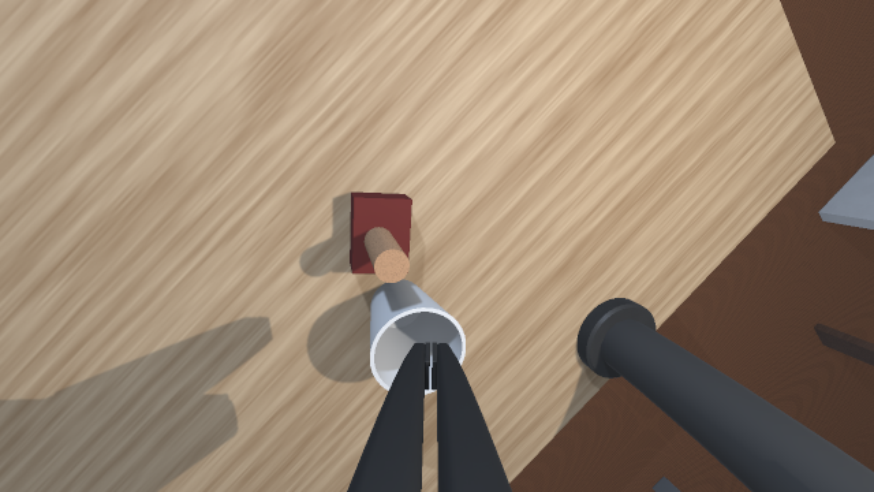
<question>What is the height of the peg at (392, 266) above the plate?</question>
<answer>about 6.4 centimetres</answer>
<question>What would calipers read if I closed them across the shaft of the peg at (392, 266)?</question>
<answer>about 2.3 centimetres</answer>
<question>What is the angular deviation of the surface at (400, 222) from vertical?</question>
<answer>about 90°</answer>
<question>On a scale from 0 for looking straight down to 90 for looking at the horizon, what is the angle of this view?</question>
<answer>about 22°</answer>
